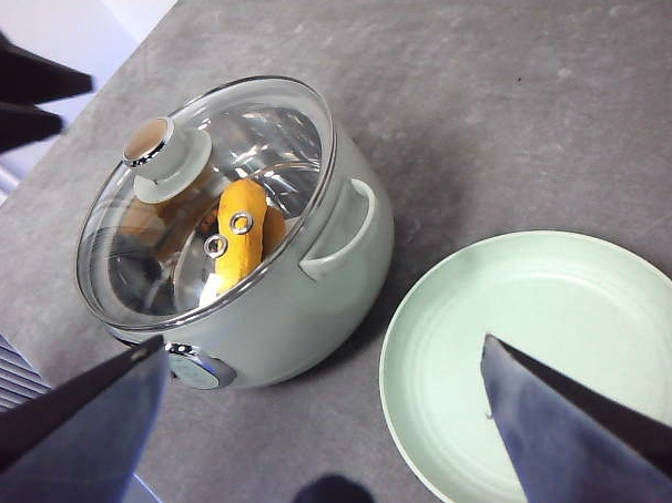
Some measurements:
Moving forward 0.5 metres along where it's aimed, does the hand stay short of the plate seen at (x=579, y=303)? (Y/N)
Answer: N
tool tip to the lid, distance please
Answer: Looks like 0.380 metres.
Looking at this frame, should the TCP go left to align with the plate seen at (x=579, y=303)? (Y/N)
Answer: N
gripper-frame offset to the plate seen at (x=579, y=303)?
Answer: Go 0.174 metres to the right, 0.085 metres down and 0.191 metres forward.
